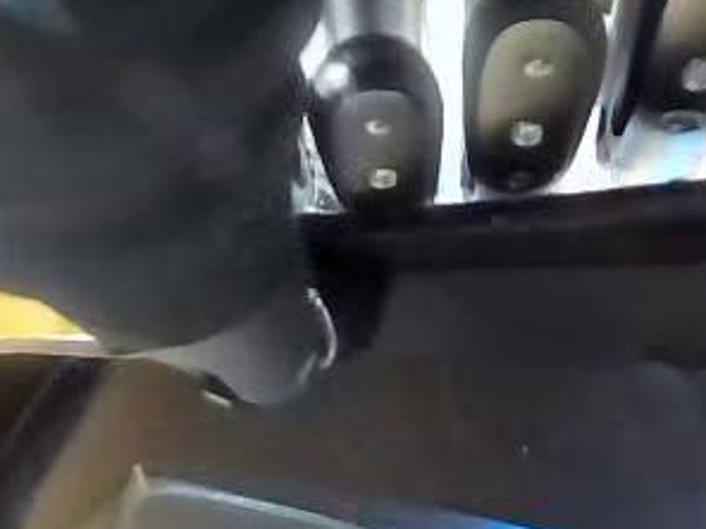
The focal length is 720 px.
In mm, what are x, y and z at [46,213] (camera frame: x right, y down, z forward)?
(-27, -5, 69)

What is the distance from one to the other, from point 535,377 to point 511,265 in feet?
0.070

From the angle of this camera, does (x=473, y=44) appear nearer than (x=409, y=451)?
Yes

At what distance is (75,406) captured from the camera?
17.3 centimetres

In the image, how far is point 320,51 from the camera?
83 mm

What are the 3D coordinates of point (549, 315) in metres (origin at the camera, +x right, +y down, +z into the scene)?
(0.028, 0.007, 0.099)

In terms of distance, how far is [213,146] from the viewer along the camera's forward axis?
0.236 ft

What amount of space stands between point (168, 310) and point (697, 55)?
0.223ft

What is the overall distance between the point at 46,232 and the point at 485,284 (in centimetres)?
5.5

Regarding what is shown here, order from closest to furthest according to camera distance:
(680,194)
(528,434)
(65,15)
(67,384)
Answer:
(65,15), (680,194), (528,434), (67,384)

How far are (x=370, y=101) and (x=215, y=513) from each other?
3.97 inches

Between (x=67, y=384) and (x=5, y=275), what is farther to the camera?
(x=67, y=384)

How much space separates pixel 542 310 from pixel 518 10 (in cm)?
4.3

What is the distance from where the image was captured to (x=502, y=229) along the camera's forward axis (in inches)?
3.72

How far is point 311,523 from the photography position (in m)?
0.139

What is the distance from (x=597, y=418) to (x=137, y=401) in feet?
0.320

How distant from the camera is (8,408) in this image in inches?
7.20

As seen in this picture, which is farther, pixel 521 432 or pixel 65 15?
pixel 521 432

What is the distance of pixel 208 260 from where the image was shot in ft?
0.279

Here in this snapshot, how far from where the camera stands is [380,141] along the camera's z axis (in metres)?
0.090

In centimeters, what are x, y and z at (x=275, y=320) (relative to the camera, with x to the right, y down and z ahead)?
(-1.0, 0.8, 9.9)

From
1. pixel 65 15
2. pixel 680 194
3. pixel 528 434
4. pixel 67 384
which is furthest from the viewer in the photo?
pixel 67 384

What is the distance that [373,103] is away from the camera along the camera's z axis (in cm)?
8.4
